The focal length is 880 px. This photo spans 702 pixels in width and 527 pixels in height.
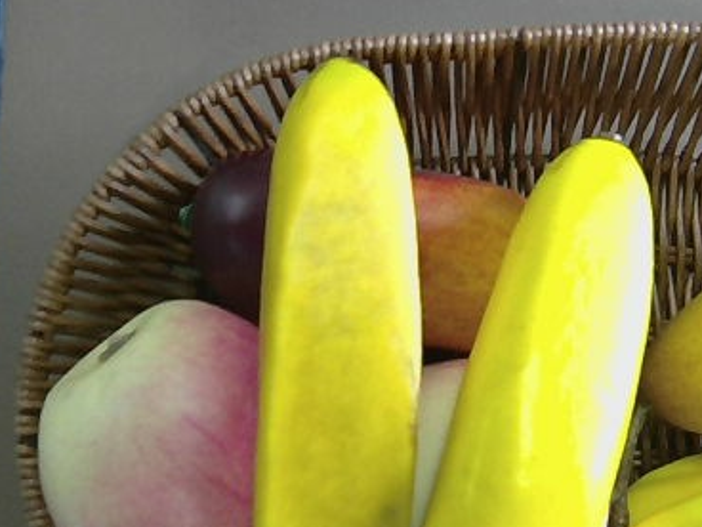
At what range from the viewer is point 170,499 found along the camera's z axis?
222mm

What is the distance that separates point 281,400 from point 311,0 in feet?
0.561

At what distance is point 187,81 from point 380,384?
162 mm

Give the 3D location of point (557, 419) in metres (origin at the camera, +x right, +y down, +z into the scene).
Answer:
(0.046, 0.035, 0.197)

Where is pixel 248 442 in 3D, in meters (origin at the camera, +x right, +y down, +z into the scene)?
(-0.026, 0.046, 0.226)

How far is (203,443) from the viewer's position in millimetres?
224

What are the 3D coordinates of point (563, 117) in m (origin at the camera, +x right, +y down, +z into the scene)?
(0.070, -0.048, 0.291)

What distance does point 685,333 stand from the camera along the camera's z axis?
0.271 metres

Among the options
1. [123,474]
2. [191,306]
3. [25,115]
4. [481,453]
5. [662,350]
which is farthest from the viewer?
[25,115]

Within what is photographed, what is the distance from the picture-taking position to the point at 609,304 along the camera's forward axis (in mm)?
209

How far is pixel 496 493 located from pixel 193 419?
0.261 ft

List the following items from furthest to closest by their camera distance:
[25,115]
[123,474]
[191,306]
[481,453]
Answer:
[25,115], [191,306], [123,474], [481,453]

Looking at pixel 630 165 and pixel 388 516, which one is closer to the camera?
pixel 388 516

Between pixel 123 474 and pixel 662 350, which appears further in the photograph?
pixel 662 350

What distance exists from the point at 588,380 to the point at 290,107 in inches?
4.03

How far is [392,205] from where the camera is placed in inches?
8.52

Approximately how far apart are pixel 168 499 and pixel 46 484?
0.042m

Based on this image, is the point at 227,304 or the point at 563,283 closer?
the point at 563,283

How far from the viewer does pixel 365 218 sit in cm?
21.3

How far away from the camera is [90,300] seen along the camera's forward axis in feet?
0.930

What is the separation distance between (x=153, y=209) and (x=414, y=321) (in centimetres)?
11.3

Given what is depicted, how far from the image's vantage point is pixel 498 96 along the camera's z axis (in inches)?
11.21

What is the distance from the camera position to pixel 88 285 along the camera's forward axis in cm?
28.2
